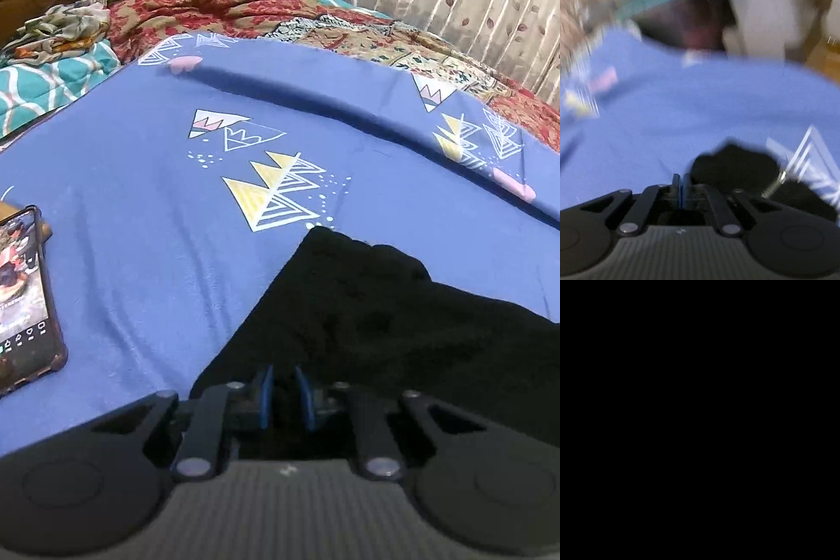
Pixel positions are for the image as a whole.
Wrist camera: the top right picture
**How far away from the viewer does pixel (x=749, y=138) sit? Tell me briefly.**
20.4 cm from the camera.

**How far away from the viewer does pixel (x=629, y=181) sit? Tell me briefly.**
24.0 cm from the camera.

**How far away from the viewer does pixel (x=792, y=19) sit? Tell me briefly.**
20.3 cm from the camera.

